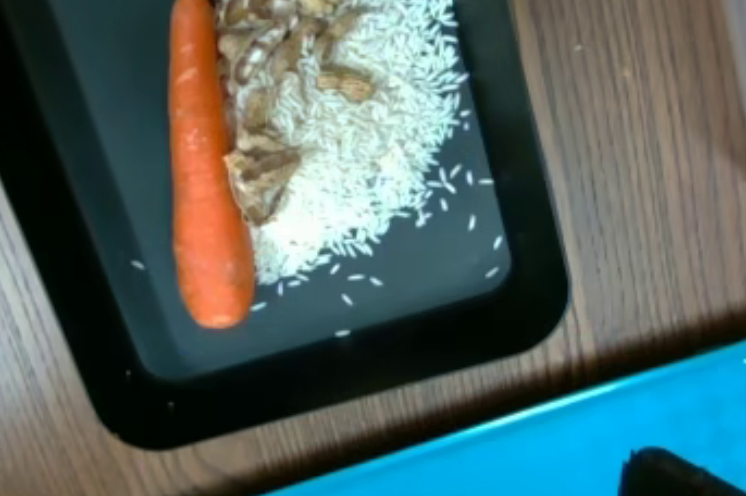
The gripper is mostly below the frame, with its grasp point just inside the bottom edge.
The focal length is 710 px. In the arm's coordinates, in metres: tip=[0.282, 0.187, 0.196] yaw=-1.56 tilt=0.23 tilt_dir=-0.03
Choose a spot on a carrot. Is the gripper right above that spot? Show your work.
Carrot: at (212, 244)
Where the gripper would land: (280, 210)
Error right in the image ≈ -0.025 m
Error up in the image ≈ -0.013 m
Image right, in the arm's axes = (cos(yaw), sin(yaw)) = (cos(-1.56), sin(-1.56)) = (0.011, -1.000)
Image up, in the arm's axes = (-sin(yaw), cos(yaw)) = (1.000, 0.011)
Move = error right × image right + error up × image up = -0.025 × (0.011, -1.000) + (-0.013) × (1.000, 0.011) = (-0.013, 0.025) m
Goal = tip + move = (0.282, 0.187) + (-0.013, 0.025) = (0.269, 0.212) m
Length of the move = √((-0.013)² + 0.025²) = 0.028 m
Lined up (within 0.02 m)? 0.028 ≥ 0.02, so no
